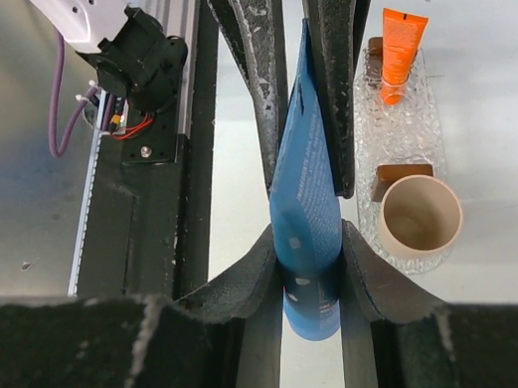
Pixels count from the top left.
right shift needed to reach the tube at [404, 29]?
Yes
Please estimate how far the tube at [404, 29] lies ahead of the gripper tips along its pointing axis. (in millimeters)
289
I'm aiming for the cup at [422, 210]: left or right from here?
right
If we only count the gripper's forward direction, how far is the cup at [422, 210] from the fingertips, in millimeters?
173
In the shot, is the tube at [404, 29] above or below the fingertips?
Above
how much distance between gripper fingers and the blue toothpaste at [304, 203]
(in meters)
0.061
